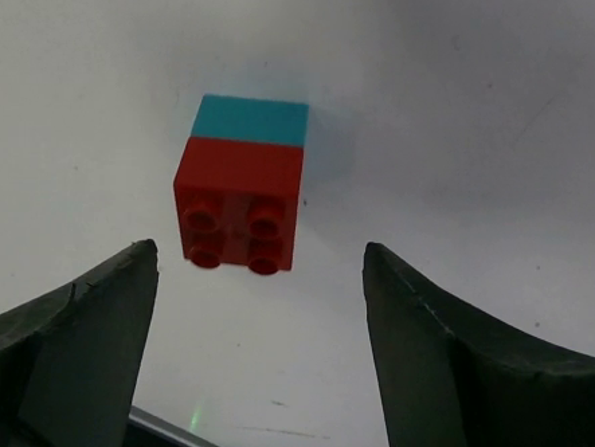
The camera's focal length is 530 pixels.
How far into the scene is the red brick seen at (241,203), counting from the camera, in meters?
0.135 meters
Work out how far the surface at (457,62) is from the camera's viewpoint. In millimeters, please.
137 millimeters
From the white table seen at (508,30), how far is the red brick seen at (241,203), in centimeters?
8.0 centimeters
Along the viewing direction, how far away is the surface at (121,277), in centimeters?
11.9 centimeters
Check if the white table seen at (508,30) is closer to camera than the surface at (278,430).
yes
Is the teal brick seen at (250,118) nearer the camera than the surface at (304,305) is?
yes
